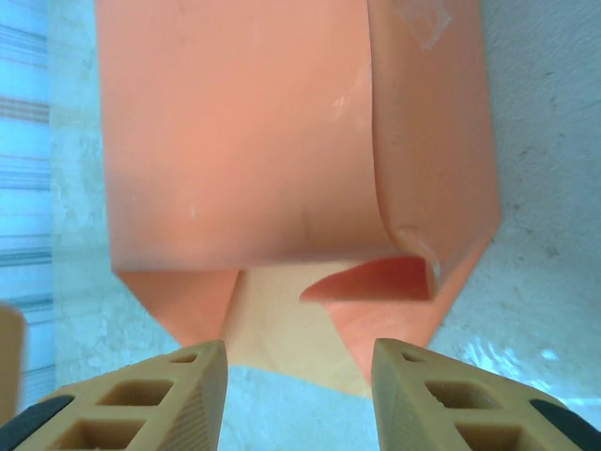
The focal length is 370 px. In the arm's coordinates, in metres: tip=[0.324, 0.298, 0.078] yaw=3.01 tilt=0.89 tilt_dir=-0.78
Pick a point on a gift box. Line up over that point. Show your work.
Gift box: at (272, 319)
Where the gripper would land: (414, 318)
Error right in the image: about -0.084 m
Error up in the image: about -0.014 m
Image right, in the arm's axes = (cos(yaw), sin(yaw)) = (cos(3.01), sin(3.01)) = (-0.991, 0.131)
Image up, in the arm's axes = (-sin(yaw), cos(yaw)) = (-0.131, -0.991)
Move = error right * image right + error up * image up = -0.084 * (-0.991, 0.131) + (-0.014) * (-0.131, -0.991) = (0.085, 0.003) m
Goal = tip + move = (0.324, 0.298) + (0.085, 0.003) = (0.409, 0.301) m
Length of the move = sqrt(0.085^2 + 0.003^2) = 0.085 m
Already lined up (within 0.02 m)? 0.085 >= 0.02, so no
